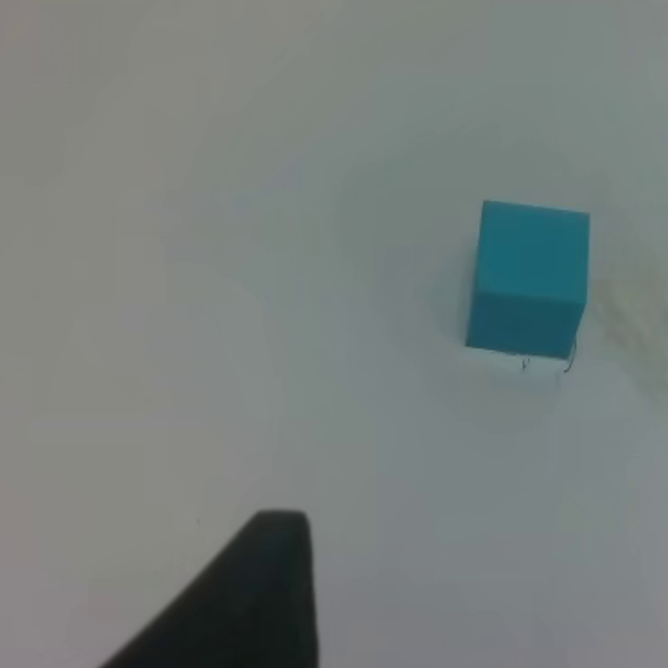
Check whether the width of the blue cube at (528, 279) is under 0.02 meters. No.
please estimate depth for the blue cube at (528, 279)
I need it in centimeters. It's 36.4 centimeters away.
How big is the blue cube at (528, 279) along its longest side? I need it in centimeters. Best guess, 5.8 centimeters.
